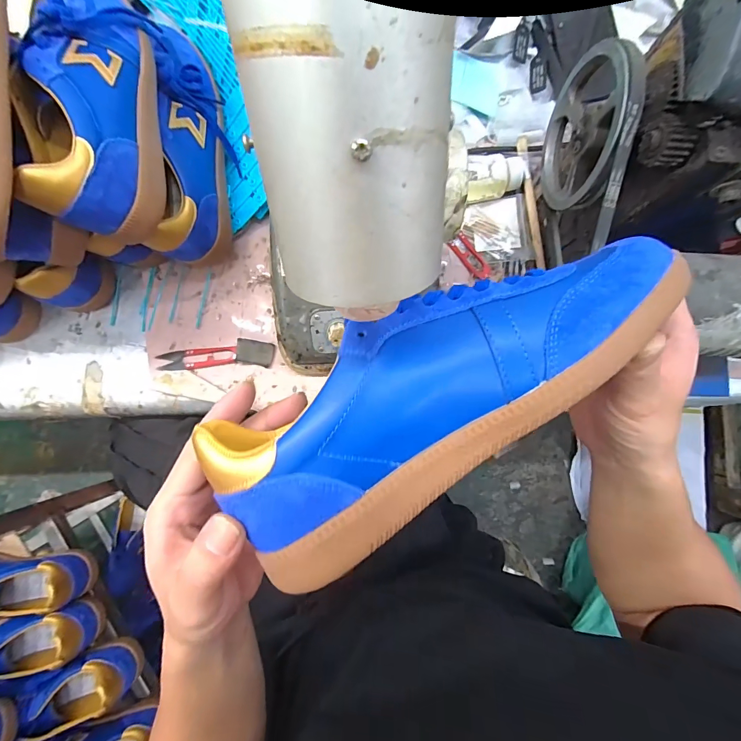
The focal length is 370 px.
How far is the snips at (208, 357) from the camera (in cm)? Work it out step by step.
Opposite edges: (155, 357), (275, 352)
Physical size ≈ 14.2 cm
Size in pixels = √((275 - 155)² + (357 - 352)²) = 120 px
Distance = focal length × physical size / size in pixels = 370 × 14.2 / 120 = 43.8 cm
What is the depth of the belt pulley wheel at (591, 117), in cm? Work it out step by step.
Opposite edges: (632, 42), (549, 208)
Physical size ≈ 15.5 cm
Size in pixels = √((632 - 549)² + (208 - 42)²) = 186 px
Distance = focal length × physical size / size in pixels = 370 × 15.5 / 186 = 30.8 cm
